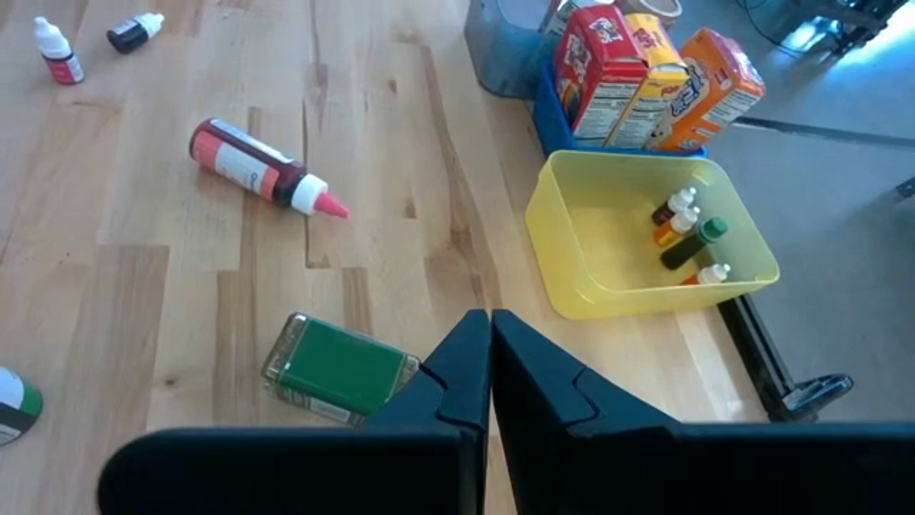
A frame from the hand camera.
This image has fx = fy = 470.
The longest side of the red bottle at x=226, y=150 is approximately 0.12 metres.
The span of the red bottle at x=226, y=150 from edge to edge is 0.03 metres.
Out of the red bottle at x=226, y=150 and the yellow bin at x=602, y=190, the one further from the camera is the yellow bin.
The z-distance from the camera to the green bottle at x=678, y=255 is 0.42 metres.
